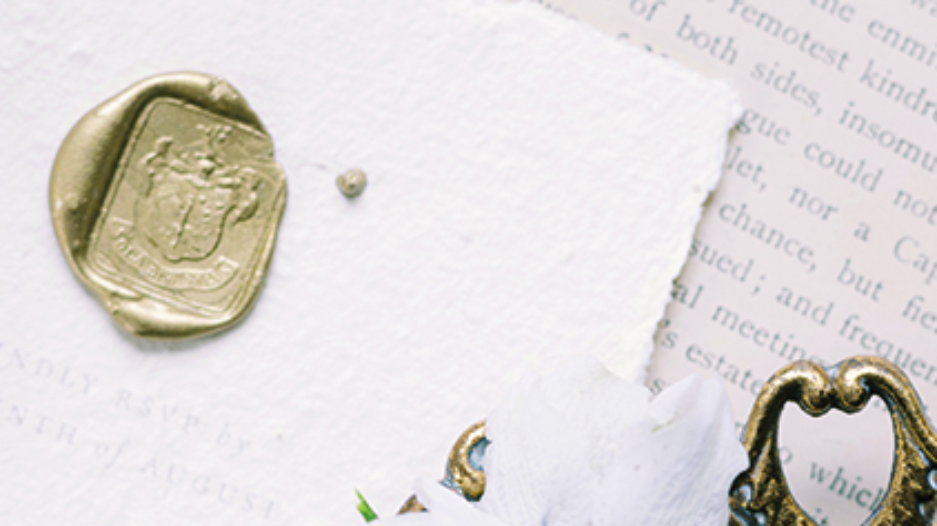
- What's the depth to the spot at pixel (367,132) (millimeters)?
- 233 mm
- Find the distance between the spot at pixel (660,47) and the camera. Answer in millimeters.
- 236 mm
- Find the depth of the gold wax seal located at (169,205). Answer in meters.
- 0.231 m
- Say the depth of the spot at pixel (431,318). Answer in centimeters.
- 23.0 cm
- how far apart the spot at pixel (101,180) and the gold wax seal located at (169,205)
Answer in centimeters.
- 0.8 cm
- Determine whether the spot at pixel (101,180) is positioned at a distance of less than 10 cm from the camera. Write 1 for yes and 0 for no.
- 0
